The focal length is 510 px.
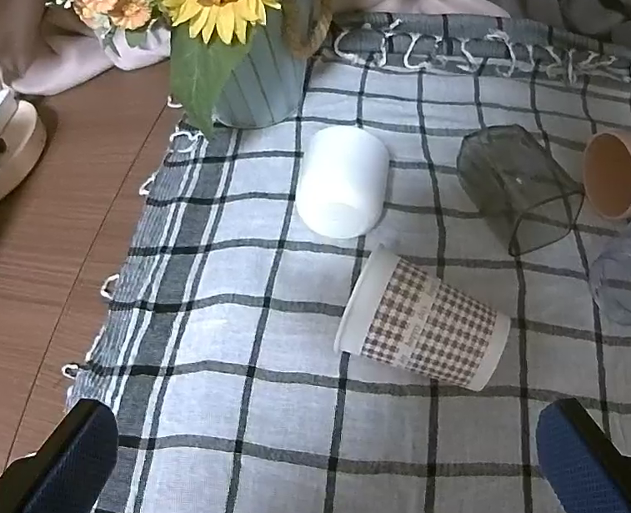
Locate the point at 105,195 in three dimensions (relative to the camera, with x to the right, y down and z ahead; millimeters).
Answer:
(-202, -58, 462)

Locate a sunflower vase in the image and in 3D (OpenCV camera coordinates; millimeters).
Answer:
(262,76), at (-47, -161, 437)

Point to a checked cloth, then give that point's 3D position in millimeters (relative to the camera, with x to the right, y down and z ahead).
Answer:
(375,485), at (35, 136, 282)

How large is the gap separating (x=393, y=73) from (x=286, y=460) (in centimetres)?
41.4

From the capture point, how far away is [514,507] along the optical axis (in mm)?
262

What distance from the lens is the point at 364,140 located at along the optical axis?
1.226 ft

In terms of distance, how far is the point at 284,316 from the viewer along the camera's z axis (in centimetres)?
35.8

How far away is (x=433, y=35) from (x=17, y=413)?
1.782 feet

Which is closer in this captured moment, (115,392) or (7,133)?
(115,392)

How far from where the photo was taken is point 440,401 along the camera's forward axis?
1.018 ft

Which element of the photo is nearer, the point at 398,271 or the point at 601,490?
the point at 601,490

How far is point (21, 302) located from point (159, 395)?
17.2 cm

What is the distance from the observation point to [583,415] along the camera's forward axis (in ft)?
0.304

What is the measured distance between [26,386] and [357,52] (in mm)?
471

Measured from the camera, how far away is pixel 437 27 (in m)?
0.519

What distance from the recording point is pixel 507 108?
1.588 feet

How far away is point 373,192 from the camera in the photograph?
36.5 centimetres

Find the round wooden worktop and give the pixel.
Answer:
(0, 293)

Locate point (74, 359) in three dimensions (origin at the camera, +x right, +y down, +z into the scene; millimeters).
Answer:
(-183, 78, 354)
